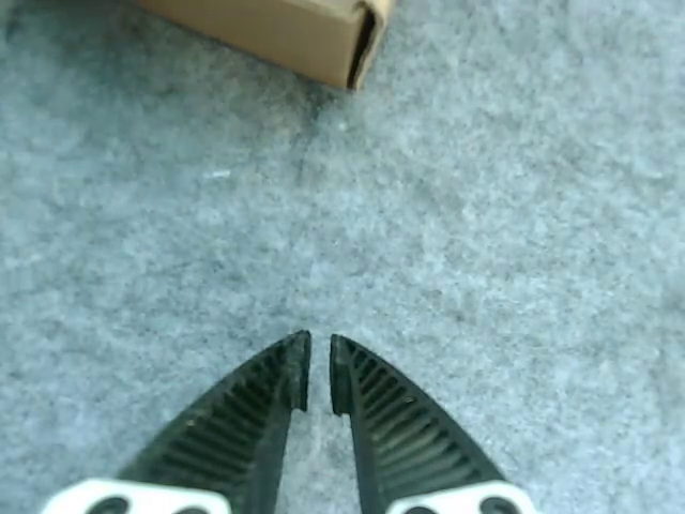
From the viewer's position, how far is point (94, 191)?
0.415ft

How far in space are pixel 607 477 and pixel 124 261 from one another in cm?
14.3

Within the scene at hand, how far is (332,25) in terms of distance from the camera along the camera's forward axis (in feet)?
0.34

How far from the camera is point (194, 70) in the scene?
132mm

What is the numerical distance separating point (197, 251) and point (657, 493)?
0.472 feet

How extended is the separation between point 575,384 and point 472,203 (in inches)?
2.28

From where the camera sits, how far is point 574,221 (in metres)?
0.14

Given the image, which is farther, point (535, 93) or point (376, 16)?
point (535, 93)

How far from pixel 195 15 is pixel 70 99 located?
40 mm

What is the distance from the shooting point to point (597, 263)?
139 mm

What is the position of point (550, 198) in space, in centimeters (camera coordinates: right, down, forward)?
(5.6, -1.7, 13.8)

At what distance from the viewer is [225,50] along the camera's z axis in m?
0.13

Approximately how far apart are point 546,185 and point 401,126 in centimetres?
4.5

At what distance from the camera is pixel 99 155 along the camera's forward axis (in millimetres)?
128

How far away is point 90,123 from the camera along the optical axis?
0.13m

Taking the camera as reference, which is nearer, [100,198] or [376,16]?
[376,16]

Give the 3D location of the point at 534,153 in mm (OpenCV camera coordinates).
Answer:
(52, -30, 140)

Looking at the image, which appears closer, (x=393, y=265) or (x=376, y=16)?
(x=376, y=16)

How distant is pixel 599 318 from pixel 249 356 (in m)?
0.10

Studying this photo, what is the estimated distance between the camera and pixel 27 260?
0.404 ft

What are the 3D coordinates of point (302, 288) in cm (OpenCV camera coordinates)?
(-1.4, 0.8, 13.0)
